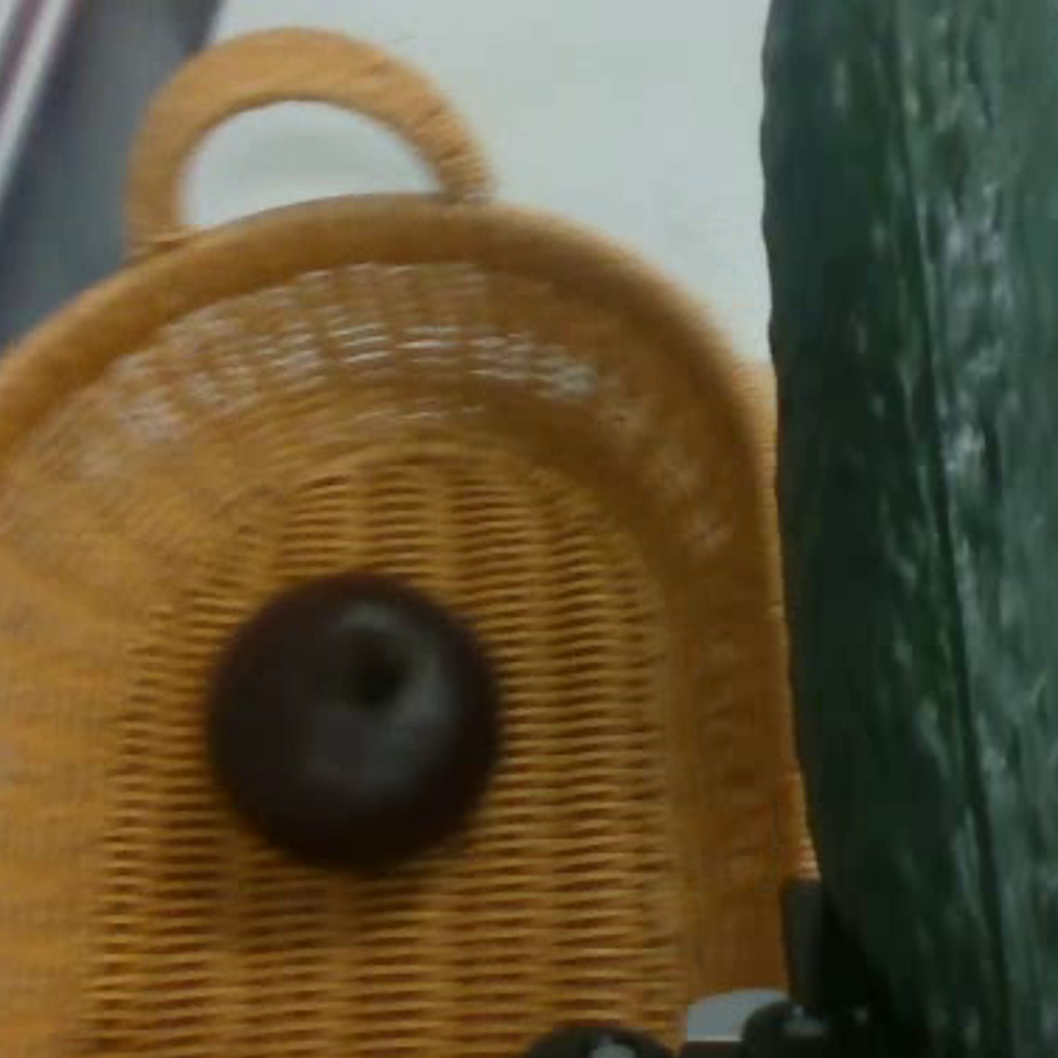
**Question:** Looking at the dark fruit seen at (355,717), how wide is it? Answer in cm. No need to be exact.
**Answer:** 7 cm

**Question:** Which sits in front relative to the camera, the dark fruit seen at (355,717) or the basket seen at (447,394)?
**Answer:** the dark fruit

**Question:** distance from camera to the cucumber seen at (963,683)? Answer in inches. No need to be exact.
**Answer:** 6 in

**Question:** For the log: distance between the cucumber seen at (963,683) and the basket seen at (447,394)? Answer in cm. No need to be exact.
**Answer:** 41 cm

